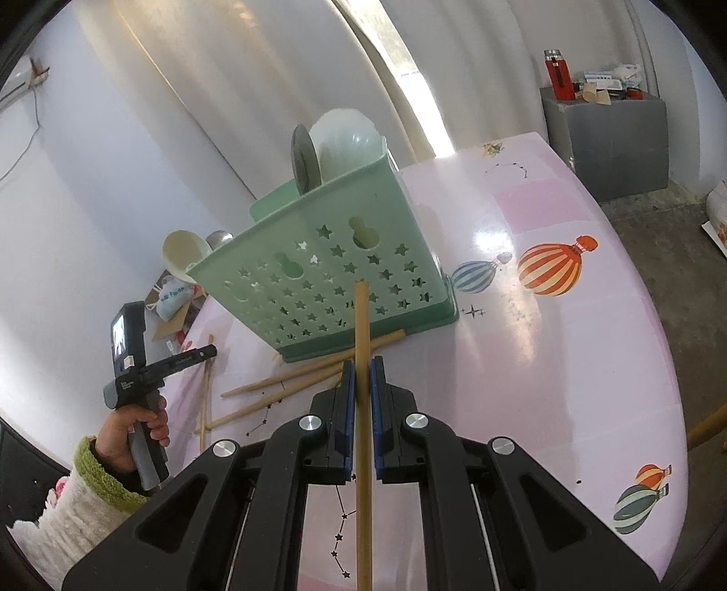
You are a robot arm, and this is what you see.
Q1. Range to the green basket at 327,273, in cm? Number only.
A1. 19.2

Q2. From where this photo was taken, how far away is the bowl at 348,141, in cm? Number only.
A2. 15.8

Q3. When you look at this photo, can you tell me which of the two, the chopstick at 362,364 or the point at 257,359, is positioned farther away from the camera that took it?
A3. point at 257,359

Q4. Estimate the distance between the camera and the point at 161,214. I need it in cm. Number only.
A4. 104.4

